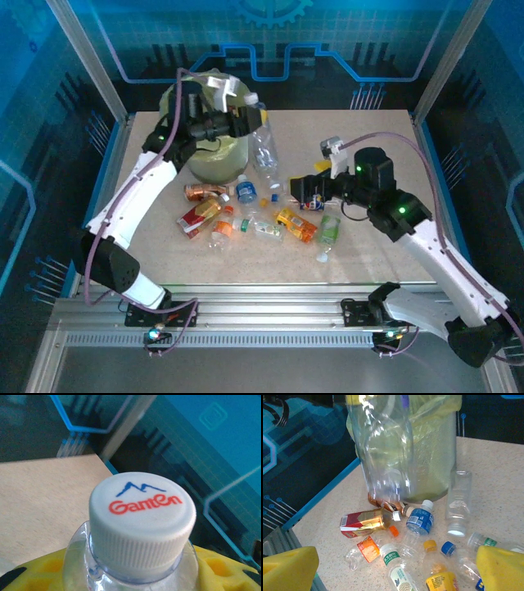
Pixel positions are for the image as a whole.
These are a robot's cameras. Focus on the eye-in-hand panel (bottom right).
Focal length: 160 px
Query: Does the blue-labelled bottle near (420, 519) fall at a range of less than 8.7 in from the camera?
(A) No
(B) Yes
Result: A
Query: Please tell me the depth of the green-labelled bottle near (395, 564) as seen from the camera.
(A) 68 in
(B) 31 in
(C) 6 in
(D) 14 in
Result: D
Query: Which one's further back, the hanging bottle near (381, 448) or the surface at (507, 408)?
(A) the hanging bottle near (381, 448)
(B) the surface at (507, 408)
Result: B
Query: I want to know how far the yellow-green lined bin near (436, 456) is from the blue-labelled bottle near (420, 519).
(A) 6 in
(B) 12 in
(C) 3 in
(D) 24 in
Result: A
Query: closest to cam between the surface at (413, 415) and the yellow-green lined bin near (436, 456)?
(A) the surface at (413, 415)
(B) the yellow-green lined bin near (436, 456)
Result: A
